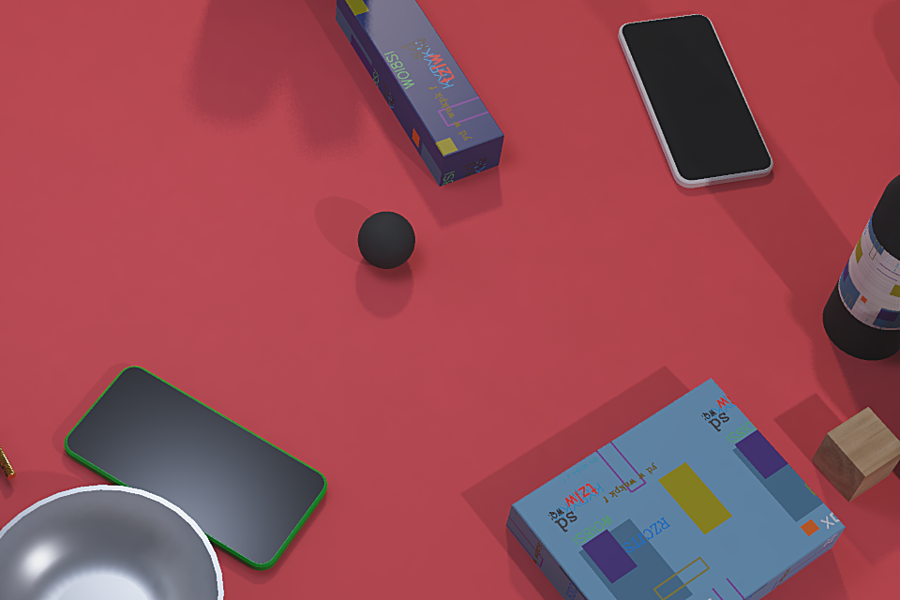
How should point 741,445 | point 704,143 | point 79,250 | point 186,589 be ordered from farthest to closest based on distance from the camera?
point 704,143, point 79,250, point 741,445, point 186,589

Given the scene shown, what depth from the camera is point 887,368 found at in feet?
3.815

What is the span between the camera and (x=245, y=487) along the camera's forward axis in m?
1.059

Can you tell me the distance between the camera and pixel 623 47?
1.296 meters

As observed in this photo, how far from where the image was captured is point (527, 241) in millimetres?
1194

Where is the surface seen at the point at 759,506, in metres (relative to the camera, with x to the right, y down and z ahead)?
(0.195, 0.130, 1.058)

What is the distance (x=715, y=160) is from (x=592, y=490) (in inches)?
12.15

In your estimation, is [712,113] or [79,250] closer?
[79,250]

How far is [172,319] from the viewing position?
3.711 ft

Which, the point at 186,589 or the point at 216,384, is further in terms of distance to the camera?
the point at 216,384

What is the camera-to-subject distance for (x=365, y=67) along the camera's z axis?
1.267 m

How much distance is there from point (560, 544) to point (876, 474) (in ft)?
0.719

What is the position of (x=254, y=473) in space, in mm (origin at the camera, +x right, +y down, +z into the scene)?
(-124, 110, 1065)

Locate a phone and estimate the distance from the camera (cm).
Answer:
(695, 101), 126.9 cm

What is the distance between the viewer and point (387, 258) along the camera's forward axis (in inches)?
45.02

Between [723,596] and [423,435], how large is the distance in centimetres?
22.0

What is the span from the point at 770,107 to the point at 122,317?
515 mm

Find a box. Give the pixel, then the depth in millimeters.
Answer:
(423, 86), 1215 millimeters

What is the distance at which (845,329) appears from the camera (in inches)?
45.32
